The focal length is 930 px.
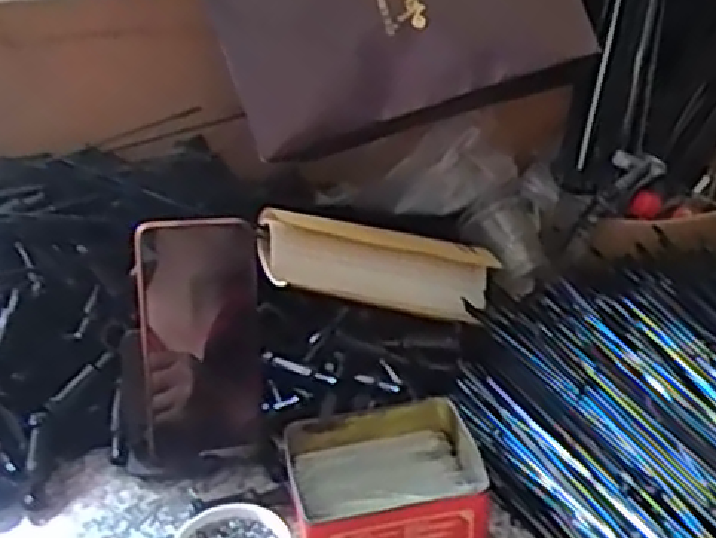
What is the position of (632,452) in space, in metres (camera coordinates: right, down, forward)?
(0.175, 0.117, 0.588)

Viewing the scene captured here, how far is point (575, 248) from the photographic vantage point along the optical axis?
2.617 ft

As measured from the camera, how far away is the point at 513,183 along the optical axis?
866 mm

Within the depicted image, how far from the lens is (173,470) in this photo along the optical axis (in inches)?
26.61

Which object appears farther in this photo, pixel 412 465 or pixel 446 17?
pixel 446 17

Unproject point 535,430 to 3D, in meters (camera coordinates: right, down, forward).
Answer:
(0.126, 0.115, 0.655)

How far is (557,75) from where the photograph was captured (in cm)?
81.3

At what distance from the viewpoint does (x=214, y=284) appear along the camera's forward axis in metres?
1.342

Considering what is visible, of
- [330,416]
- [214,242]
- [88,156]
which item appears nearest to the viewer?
[330,416]

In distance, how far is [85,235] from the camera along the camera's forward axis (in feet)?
2.515

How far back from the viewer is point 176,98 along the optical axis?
98.5 cm

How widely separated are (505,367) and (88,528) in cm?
33.1

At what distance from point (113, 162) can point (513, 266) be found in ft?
1.202

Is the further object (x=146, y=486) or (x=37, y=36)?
(x=37, y=36)

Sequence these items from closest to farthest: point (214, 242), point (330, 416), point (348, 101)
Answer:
point (330, 416) → point (348, 101) → point (214, 242)

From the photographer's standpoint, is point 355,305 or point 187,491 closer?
point 187,491

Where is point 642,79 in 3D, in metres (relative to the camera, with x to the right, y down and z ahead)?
(0.251, -0.167, 0.819)

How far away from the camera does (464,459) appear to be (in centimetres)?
64.8

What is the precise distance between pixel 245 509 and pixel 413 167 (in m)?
0.362

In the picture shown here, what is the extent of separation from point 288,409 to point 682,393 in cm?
26.8

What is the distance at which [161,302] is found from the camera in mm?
1354

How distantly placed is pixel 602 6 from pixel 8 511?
0.641 m

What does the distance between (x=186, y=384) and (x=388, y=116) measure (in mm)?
472
